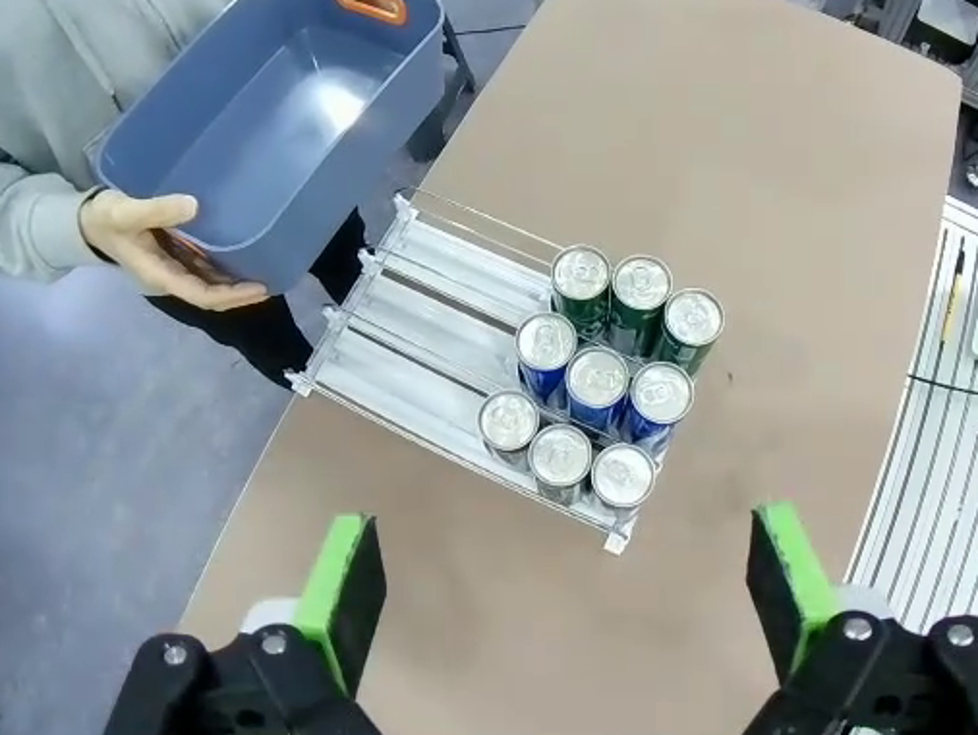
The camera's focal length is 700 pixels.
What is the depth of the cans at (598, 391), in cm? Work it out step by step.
Real size ~ 4.7 cm
Edges: (567, 391), (625, 391)
Apparent size = 625 - 567 = 58 px
Distance from the camera = focal length * real size / apparent size = 700 * 4.7 / 58 = 56.7 cm
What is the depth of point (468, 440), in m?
0.68
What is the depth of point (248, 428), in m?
1.58
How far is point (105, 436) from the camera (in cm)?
155.4
